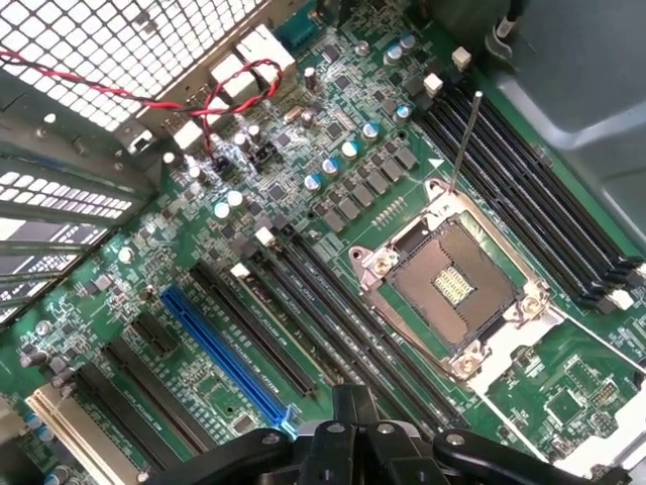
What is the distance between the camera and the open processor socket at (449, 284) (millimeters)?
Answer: Maybe 217 mm.
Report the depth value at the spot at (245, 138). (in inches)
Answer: Estimated at 8.1 in.
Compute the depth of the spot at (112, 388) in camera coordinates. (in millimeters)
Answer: Depth: 211 mm.
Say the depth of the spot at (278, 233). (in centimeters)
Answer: 21.4 cm, roughly.
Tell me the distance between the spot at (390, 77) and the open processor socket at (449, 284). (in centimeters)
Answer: Just about 11.8 cm.
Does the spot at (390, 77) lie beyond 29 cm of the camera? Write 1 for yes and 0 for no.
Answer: 0
